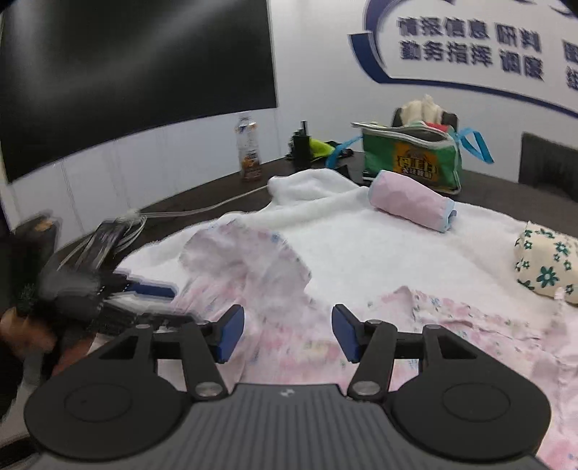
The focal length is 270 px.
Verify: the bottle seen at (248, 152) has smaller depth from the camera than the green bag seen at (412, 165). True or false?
false

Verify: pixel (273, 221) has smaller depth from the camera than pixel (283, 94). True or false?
true

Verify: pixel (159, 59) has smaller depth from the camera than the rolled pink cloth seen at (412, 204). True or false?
false

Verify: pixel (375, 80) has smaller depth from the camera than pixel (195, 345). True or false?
false

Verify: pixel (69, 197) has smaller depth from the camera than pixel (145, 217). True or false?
false

